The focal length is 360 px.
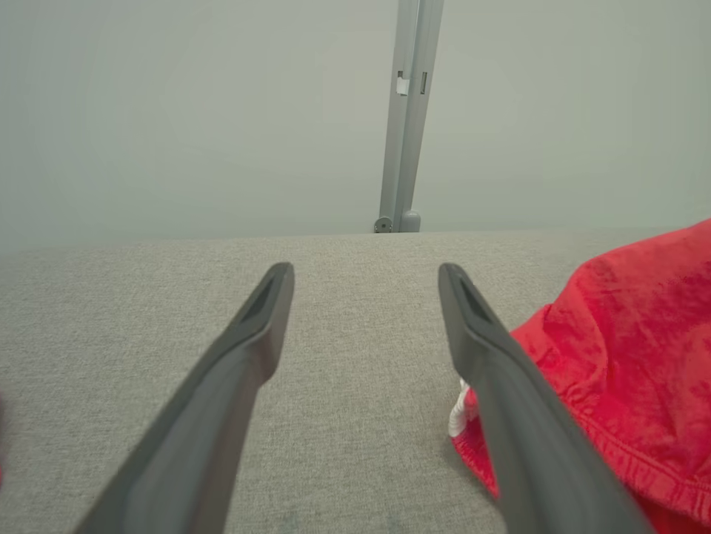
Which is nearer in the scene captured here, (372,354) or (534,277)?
(372,354)

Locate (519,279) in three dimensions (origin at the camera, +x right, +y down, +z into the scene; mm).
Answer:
(152, 12, 335)

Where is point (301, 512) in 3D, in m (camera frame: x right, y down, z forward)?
(-0.025, 0.116, 0.172)

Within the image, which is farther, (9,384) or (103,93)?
(103,93)

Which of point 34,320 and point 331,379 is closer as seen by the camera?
point 331,379

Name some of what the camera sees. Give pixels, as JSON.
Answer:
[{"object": "garment", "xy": [696, 334]}]

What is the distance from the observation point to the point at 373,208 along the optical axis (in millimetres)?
706

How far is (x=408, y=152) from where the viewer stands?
0.665m

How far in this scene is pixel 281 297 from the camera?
93 mm

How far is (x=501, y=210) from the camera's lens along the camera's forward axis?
764mm

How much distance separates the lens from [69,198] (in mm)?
609

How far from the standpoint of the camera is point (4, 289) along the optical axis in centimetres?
29.7

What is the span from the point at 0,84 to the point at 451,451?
2.456 feet

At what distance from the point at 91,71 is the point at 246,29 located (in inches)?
9.37

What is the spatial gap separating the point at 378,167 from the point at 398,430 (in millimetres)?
532

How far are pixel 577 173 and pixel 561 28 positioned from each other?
0.934 feet

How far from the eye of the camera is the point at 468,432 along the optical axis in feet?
0.629

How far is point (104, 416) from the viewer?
0.204 metres
